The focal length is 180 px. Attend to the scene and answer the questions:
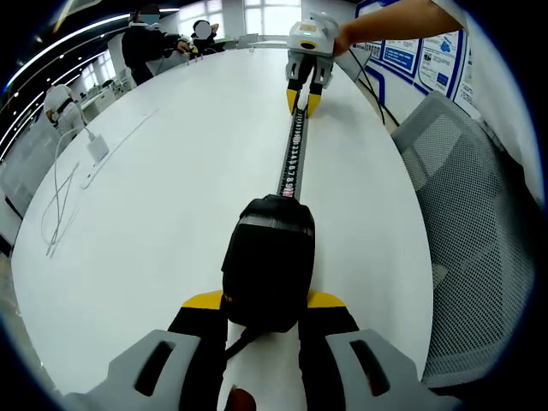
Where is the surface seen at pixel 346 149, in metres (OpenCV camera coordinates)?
(0.120, -0.092, 0.256)

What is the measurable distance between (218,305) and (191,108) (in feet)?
1.401

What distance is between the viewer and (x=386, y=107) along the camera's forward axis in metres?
2.013

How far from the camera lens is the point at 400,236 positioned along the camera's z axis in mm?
171

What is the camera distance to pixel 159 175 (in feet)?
0.743

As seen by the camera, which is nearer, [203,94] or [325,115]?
[325,115]

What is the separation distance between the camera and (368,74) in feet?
7.375

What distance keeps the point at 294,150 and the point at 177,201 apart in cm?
16.9

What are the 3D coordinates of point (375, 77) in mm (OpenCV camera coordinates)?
(1774, -2191, 2052)

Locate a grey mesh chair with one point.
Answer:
(467, 215)

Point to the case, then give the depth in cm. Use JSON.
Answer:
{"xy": [267, 261], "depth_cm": 7.4}

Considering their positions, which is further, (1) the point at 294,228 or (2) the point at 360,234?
(2) the point at 360,234

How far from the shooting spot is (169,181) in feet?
0.719

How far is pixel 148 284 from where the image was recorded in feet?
0.464

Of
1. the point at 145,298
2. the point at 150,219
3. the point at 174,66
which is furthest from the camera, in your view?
the point at 174,66

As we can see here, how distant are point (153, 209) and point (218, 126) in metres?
0.188

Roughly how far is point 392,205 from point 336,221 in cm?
9.1

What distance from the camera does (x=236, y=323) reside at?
0.087 m

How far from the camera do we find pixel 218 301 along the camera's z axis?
0.294 ft
